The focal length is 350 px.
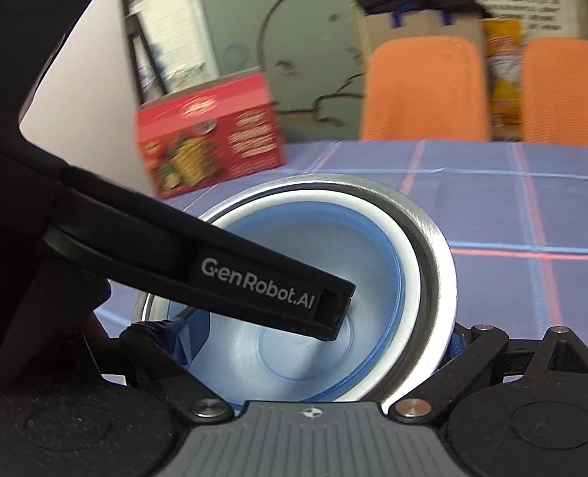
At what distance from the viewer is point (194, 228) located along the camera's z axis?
0.263ft

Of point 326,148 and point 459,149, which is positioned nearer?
point 459,149

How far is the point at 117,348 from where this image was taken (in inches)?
3.19

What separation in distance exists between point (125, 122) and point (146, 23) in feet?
5.007

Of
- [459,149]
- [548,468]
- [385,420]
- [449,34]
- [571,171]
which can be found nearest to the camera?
[548,468]

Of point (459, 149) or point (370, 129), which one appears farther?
point (370, 129)

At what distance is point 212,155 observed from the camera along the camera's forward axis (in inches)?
20.90

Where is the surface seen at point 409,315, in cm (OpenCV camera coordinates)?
(3.4, 2.3, 9.8)

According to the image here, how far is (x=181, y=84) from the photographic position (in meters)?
1.836

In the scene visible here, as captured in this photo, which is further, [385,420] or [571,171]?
[571,171]

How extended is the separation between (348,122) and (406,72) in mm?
722

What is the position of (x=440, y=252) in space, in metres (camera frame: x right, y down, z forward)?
(0.049, 0.005, 0.110)

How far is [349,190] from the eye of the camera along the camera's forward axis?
0.481 ft

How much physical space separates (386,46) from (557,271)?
33.32 inches

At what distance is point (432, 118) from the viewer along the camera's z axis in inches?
33.21

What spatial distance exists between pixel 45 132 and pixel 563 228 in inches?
31.63

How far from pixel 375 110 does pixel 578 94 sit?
59.7 cm

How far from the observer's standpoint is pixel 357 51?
4.363 feet

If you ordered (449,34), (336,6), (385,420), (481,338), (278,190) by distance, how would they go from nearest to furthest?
(385,420), (481,338), (278,190), (449,34), (336,6)

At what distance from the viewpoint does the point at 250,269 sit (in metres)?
0.089

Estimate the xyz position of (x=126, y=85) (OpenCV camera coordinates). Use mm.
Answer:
(-383, -338, 662)

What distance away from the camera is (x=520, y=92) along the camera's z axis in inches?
37.65

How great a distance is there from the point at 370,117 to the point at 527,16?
0.807 meters
